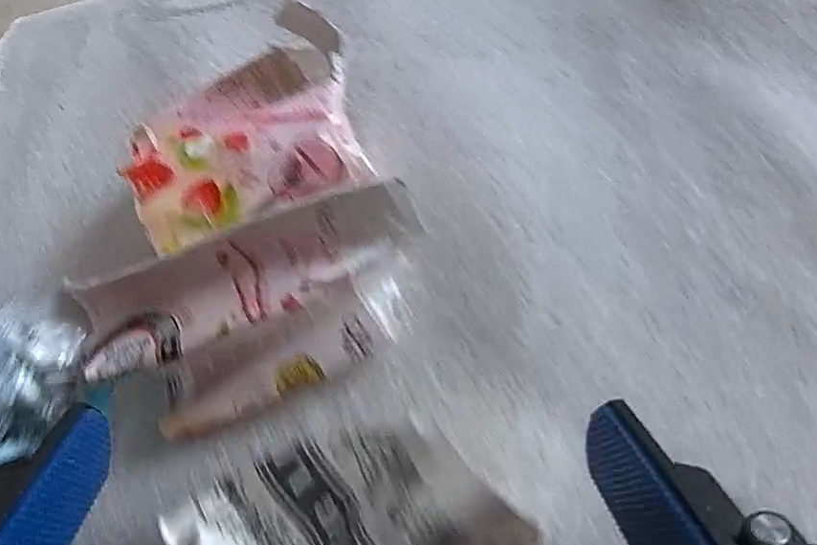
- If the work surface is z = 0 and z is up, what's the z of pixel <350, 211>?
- 1.6 inches
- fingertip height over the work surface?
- 1.7 inches
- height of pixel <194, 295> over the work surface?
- 1.4 inches
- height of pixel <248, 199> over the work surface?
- 1.2 inches
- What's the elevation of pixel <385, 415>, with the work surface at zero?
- 0.0 inches
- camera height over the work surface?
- 6.8 inches
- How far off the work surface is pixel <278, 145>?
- 1.3 inches
